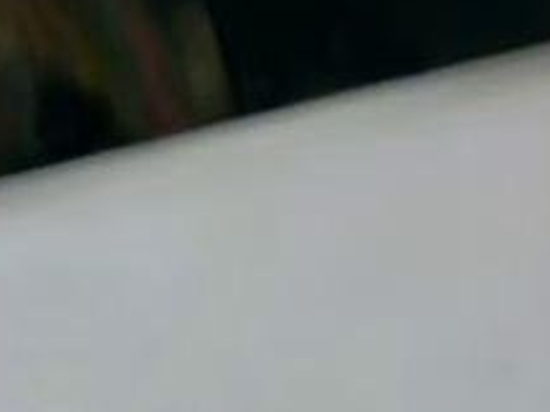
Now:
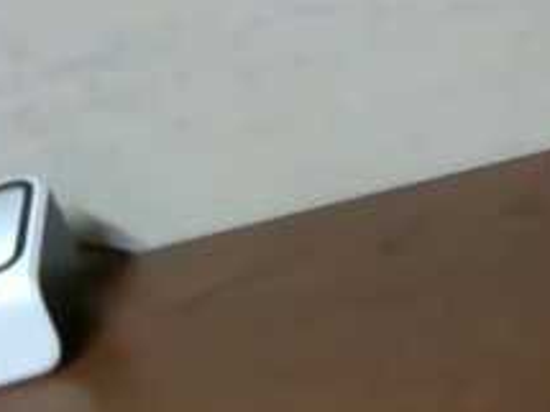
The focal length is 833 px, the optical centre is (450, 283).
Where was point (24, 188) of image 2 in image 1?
out of view
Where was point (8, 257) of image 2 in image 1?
out of view
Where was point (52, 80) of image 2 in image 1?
out of view
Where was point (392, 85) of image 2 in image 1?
out of view
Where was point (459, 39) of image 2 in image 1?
out of view
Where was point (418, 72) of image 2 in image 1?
out of view
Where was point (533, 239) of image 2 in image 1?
out of view
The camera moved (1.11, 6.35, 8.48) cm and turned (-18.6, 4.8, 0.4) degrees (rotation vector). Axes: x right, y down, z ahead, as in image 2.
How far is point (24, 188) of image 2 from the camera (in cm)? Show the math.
Match in image 1: out of view, so can't triangulate
Estimated depth ≈ 52.3 cm
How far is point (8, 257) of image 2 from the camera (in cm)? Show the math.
Match in image 1: out of view, so can't triangulate
Estimated depth ≈ 47.9 cm
